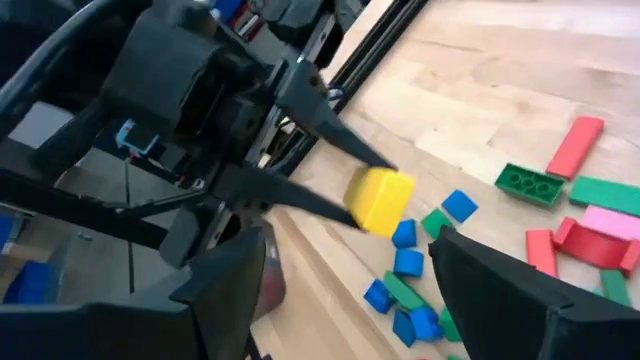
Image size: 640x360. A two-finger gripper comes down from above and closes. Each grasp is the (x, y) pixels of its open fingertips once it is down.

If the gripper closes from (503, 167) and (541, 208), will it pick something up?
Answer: No

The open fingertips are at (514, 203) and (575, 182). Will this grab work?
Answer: No

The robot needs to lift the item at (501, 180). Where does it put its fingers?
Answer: [[511, 213], [541, 162]]

